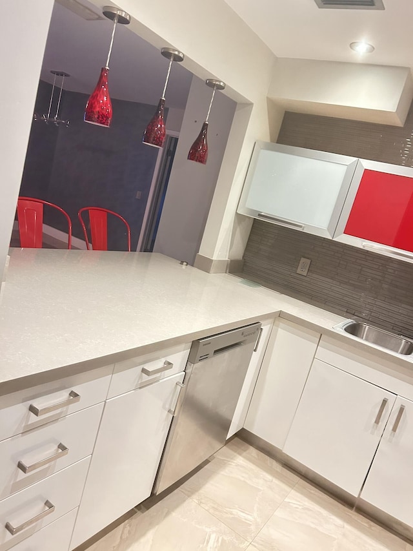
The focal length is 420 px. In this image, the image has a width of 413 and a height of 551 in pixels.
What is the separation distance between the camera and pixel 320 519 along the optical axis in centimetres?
210

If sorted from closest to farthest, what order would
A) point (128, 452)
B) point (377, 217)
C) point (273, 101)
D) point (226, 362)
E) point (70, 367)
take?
point (70, 367) < point (128, 452) < point (226, 362) < point (377, 217) < point (273, 101)

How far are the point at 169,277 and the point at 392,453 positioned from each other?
145cm

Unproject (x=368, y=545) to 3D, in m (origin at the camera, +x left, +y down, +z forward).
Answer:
(-0.78, 1.30, 2.01)

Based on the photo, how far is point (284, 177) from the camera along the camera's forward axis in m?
2.60

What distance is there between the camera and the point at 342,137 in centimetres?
271

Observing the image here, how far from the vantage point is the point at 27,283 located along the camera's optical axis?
1.62 metres

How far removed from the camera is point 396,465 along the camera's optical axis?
2.03 m

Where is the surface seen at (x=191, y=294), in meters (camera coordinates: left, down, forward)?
(0.07, 0.10, 2.13)

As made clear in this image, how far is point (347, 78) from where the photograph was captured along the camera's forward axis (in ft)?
7.68

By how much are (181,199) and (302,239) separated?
3.61ft

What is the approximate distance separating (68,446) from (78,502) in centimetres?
27

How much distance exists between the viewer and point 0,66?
0.88 metres

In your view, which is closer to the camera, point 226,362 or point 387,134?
point 226,362

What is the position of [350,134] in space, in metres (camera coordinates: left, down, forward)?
(-0.93, -0.91, 2.68)

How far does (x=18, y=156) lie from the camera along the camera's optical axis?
968mm

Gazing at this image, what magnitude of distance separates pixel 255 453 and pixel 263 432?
0.48 feet

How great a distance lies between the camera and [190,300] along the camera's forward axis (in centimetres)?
203

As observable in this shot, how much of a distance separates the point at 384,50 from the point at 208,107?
1458mm

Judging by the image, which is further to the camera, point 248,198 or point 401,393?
point 248,198

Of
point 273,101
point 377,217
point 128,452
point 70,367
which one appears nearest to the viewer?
point 70,367

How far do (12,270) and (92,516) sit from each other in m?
0.99

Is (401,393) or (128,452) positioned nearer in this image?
(128,452)
